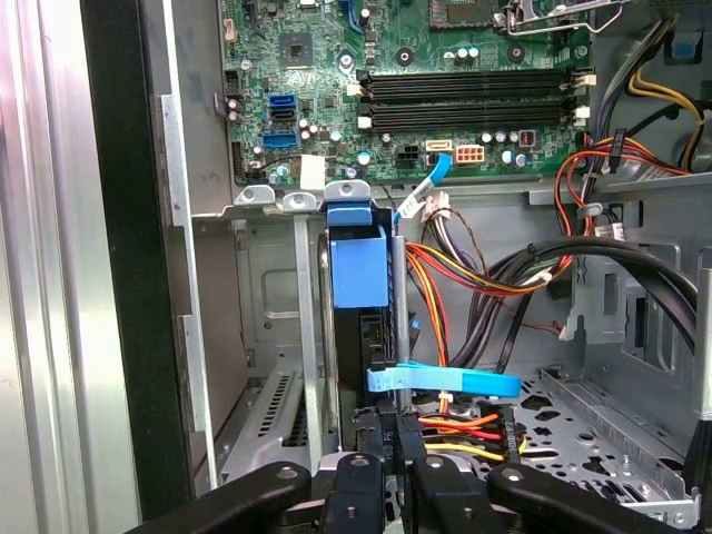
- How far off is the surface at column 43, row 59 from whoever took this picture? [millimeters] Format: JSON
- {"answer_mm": 317}
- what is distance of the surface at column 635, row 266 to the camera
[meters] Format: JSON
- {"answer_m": 0.238}
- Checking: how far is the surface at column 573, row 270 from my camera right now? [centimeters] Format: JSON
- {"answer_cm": 28.0}
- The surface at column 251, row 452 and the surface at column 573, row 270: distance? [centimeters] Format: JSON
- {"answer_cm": 22.0}
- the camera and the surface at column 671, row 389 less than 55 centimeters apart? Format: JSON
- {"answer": true}
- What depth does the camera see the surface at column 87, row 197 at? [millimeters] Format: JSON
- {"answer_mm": 330}
